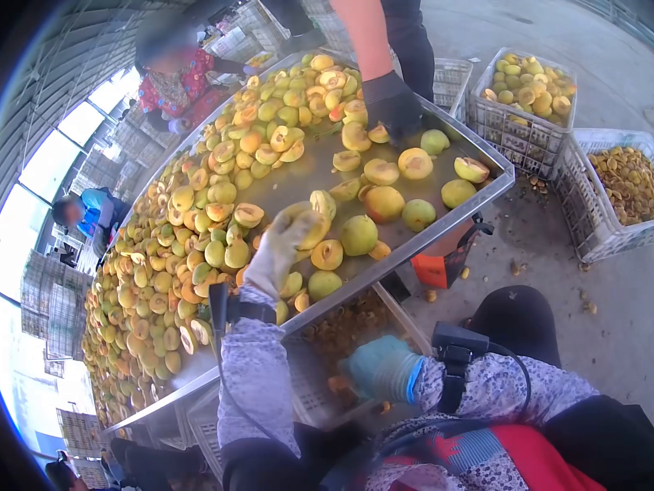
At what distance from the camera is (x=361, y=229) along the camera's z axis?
40.4 cm

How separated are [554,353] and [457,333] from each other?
17.5 centimetres

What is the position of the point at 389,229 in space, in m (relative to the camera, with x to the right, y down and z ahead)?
(0.107, -0.028, 0.423)

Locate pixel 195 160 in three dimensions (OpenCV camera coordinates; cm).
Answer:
(-57.6, -36.2, 93.5)

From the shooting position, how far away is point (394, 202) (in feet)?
1.35

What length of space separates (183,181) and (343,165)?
0.80 m

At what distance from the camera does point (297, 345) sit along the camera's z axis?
78.7 centimetres

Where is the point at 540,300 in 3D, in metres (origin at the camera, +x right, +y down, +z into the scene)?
(0.290, 0.074, 0.247)

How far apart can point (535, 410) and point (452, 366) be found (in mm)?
125

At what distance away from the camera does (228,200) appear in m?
0.65

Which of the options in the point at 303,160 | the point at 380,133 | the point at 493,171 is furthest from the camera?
the point at 303,160

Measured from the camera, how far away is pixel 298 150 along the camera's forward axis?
22.44 inches

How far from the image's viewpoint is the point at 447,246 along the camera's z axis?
2.282 feet

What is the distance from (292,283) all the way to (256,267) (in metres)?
0.09

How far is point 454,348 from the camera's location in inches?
9.48

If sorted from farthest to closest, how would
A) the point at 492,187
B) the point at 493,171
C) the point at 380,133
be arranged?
the point at 380,133 > the point at 493,171 > the point at 492,187

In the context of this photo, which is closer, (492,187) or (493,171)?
(492,187)

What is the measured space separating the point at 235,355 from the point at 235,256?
25.7cm

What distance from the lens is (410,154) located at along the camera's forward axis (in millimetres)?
421

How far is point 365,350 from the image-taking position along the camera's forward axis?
312 millimetres

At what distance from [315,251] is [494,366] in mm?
329

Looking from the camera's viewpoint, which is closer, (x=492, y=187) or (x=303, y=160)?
(x=492, y=187)

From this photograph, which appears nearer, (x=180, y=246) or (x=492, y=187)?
(x=492, y=187)
